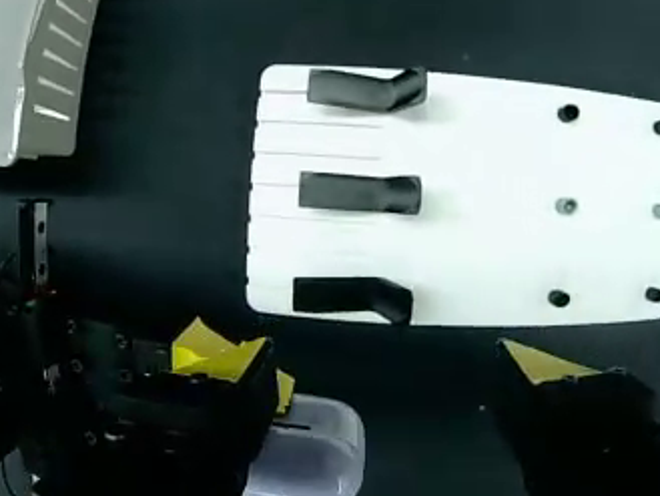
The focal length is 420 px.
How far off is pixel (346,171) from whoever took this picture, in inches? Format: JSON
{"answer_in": 10.1}
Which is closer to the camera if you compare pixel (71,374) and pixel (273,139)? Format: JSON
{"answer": "pixel (71,374)"}
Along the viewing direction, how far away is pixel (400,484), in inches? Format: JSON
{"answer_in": 11.2}
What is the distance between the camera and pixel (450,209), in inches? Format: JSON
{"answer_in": 9.9}
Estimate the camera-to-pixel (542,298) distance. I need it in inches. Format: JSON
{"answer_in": 9.8}
